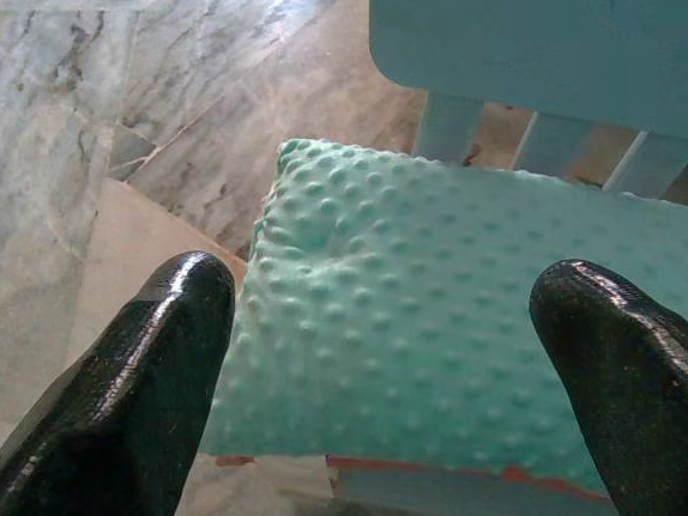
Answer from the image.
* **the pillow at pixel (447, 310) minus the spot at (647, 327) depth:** 0.23m
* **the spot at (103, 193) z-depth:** 0.88m
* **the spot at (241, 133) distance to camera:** 0.96m
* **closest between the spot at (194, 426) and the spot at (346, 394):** The spot at (194, 426)
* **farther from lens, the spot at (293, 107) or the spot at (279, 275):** The spot at (293, 107)
